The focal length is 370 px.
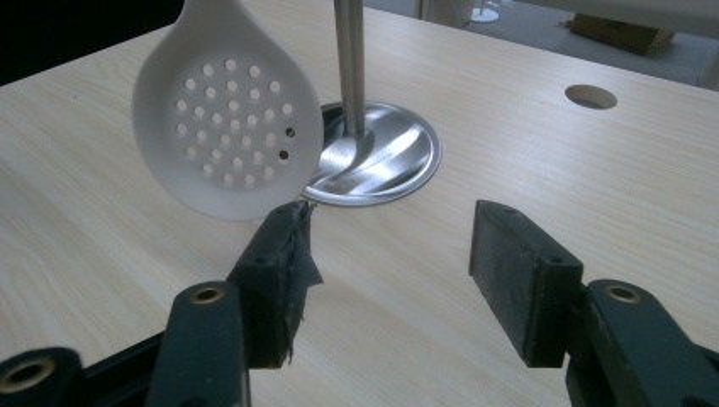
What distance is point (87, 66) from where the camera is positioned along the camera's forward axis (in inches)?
17.75

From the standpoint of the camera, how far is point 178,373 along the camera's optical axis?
50 millimetres

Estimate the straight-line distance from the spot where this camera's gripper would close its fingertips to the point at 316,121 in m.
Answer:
0.095

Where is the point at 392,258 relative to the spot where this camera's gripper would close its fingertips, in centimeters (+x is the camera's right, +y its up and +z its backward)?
(1.4, -3.0, -13.4)

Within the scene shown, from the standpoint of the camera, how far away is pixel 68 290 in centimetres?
23.6

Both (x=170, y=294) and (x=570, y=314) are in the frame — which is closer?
(x=570, y=314)

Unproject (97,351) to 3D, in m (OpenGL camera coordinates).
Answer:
(-0.148, -0.085, -0.208)

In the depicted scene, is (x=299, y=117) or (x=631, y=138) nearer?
(x=299, y=117)

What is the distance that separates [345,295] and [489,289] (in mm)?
146

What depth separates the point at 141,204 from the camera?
0.288 m

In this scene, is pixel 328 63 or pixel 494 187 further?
pixel 328 63

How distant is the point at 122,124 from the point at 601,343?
42.1 cm

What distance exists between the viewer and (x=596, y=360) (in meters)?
0.064

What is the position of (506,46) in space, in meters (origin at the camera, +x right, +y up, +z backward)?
(0.185, 0.197, -0.461)

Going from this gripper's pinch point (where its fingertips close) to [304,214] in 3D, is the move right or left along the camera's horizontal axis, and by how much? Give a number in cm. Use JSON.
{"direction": "left", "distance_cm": 2.3}

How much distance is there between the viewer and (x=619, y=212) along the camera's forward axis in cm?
26.7

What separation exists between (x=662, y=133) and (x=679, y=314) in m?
0.196

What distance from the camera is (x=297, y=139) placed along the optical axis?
195mm

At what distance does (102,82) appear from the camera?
42.3 cm

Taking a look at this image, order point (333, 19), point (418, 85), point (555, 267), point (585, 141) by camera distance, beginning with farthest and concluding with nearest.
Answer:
1. point (333, 19)
2. point (418, 85)
3. point (585, 141)
4. point (555, 267)

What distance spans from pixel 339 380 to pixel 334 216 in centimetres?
11.6

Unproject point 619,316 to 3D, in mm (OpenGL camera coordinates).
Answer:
(43, -19, -60)

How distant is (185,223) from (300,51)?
0.941 feet

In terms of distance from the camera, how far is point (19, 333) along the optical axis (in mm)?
217

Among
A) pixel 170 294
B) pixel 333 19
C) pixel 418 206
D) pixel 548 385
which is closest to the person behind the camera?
pixel 548 385

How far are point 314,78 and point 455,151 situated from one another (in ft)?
0.625

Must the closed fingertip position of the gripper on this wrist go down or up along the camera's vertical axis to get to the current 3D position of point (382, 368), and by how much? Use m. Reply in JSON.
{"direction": "down", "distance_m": 0.082}
